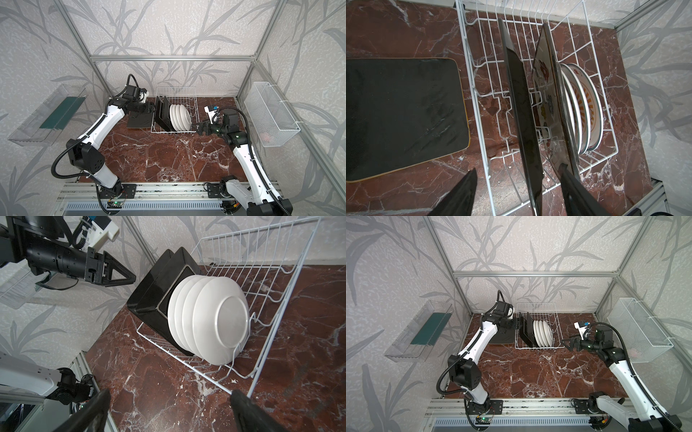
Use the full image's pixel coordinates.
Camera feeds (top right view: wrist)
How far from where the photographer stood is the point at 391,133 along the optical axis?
0.781 ft

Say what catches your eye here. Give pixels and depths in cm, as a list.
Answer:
- upright tines (500, 103): 33.2 cm
- outermost square plate (520, 105): 12.7 cm

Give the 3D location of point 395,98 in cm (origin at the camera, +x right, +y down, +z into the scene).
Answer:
(-25.1, -1.8, 24.6)

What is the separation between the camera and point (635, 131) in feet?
1.79

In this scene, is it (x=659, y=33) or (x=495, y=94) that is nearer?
(x=495, y=94)

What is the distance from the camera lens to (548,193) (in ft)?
1.16

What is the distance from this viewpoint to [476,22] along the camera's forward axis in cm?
33.8

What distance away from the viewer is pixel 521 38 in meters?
0.39

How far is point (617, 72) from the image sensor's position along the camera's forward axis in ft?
1.80

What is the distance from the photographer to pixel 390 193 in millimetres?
234

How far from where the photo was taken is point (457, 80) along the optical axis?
0.29 m

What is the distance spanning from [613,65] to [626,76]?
6.44 inches

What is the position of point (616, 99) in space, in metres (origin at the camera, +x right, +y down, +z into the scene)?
(0.425, -0.030, 0.524)

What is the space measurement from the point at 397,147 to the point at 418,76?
0.460 ft

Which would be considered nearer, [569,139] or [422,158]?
[569,139]

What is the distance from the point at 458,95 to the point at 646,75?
0.80 meters

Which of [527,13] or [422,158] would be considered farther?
[527,13]

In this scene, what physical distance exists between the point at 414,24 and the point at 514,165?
0.41 meters
